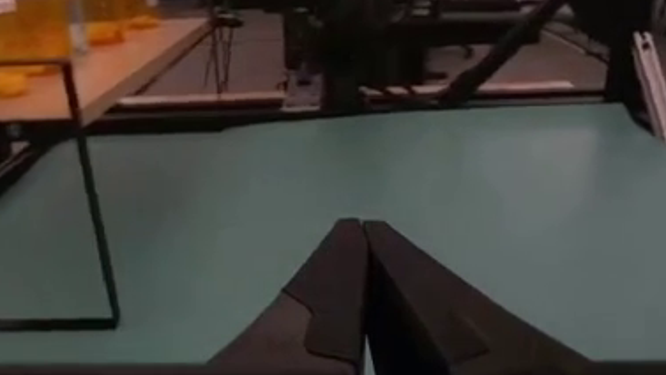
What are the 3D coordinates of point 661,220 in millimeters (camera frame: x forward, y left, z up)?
(489, -274, -26)

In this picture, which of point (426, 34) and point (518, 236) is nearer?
point (518, 236)

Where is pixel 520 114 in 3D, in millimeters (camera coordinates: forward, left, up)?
(754, -244, 97)

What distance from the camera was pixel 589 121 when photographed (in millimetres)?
723

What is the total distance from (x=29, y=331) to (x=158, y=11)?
0.39 m

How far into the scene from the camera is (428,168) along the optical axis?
24.00 inches

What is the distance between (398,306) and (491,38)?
115.9 cm

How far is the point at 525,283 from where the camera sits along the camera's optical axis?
1.360ft

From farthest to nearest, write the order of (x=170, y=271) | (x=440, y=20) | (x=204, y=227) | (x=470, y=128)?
1. (x=440, y=20)
2. (x=470, y=128)
3. (x=204, y=227)
4. (x=170, y=271)

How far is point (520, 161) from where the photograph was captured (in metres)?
0.61

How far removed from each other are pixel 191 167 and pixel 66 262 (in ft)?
0.66

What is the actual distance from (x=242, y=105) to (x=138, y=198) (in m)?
0.27

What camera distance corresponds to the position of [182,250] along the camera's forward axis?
476 millimetres

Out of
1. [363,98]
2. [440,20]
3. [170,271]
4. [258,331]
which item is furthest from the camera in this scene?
[440,20]

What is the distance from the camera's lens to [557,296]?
40.0 centimetres

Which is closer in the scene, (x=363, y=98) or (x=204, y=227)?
(x=204, y=227)

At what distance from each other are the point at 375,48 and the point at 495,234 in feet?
1.19

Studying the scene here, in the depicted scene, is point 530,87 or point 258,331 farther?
point 530,87

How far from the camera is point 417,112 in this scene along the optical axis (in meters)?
0.78

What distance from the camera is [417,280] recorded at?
0.08 m

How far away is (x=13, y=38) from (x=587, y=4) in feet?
2.21

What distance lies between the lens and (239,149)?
0.69 meters

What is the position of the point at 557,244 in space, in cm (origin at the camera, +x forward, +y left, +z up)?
(46.0, -17.6, -4.4)
